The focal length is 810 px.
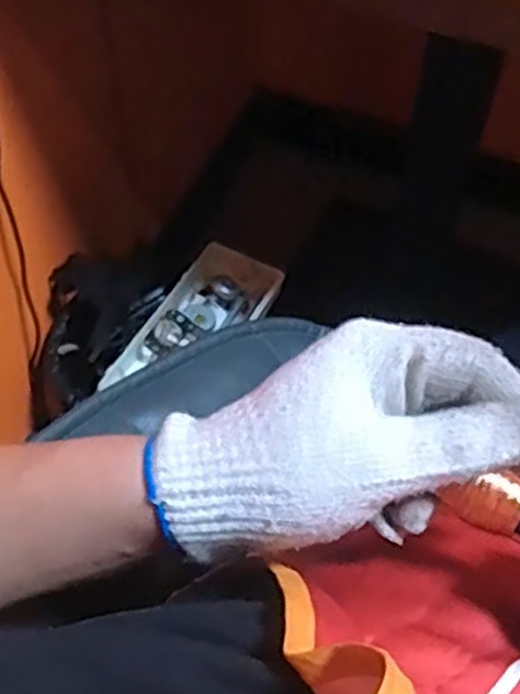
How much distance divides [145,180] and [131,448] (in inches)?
31.43

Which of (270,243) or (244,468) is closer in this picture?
(244,468)

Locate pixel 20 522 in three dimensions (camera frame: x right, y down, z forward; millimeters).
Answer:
(-97, 71, 325)

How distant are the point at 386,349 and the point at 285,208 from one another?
3.535ft

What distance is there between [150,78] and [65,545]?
30.75 inches

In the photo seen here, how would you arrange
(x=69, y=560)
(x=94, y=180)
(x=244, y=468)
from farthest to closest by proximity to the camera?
(x=94, y=180) → (x=69, y=560) → (x=244, y=468)

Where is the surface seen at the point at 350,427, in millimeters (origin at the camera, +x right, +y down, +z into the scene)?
(33, 30, 293)

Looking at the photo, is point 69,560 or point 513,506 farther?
point 69,560

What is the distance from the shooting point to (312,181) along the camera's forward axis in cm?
132.6

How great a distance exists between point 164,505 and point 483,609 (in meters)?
0.14

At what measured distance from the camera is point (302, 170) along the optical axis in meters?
1.32

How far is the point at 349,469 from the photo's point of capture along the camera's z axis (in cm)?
28.8

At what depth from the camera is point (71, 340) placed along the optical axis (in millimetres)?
1020

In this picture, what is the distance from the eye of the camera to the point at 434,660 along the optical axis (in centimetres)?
27.2

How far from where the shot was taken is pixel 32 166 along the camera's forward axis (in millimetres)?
881

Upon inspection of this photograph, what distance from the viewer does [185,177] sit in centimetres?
123.8

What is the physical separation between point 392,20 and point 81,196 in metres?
0.49

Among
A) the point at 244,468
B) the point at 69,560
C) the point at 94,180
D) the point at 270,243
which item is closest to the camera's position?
the point at 244,468

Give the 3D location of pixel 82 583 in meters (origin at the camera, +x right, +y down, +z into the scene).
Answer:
(-0.079, 0.106, 0.356)

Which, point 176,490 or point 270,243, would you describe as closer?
point 176,490

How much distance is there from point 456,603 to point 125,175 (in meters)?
0.83

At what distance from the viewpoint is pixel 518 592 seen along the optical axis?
331 millimetres

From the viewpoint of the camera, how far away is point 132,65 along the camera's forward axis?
3.176ft
